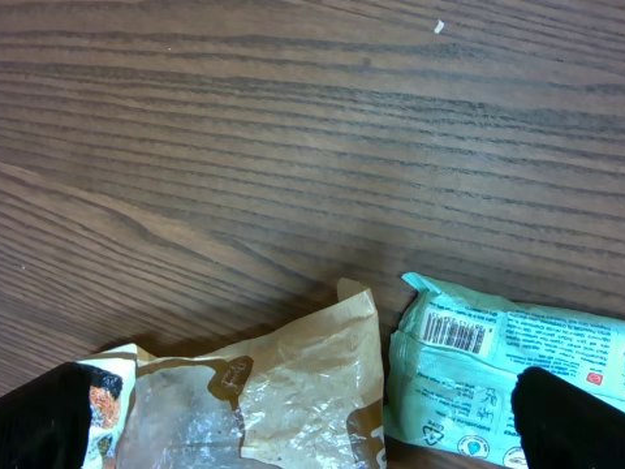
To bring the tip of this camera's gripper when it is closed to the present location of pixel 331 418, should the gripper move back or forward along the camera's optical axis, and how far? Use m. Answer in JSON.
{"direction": "forward", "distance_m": 0.069}

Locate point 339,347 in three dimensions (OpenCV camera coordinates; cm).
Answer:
(1.1, 4.5, 16.9)

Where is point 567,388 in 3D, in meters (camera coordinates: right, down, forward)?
(0.048, 0.029, 0.080)

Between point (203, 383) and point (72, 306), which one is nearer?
point (203, 383)

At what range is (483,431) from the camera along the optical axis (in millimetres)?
180

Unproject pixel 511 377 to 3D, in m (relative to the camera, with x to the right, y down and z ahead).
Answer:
(0.084, 0.061, 0.179)

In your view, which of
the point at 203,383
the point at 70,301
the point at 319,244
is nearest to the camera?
the point at 203,383

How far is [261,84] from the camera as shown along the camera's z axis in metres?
0.210

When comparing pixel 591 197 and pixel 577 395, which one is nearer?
pixel 577 395

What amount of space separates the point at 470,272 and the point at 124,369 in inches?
7.09

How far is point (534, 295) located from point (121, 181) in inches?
8.53

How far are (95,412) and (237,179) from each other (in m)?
0.144

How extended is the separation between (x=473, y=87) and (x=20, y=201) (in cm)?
24.8

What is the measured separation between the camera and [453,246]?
0.203 m

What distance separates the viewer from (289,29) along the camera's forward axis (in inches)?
8.12

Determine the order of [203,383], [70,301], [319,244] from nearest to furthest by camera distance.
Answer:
1. [203,383]
2. [319,244]
3. [70,301]

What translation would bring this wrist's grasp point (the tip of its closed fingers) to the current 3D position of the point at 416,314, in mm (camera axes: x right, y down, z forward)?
(47, 2, 98)

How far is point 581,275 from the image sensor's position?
19.5 cm

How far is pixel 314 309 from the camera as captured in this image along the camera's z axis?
0.215 metres

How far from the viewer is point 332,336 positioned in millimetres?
172

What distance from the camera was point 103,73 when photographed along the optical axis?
0.730 ft

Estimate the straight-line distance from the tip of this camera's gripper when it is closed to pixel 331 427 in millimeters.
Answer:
81

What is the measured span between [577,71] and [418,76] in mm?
70

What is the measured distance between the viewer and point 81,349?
0.238m

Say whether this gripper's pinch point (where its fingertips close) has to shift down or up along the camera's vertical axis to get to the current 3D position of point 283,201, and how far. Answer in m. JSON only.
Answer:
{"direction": "up", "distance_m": 0.051}

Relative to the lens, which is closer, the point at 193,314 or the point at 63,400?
the point at 63,400

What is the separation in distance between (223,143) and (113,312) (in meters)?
0.111
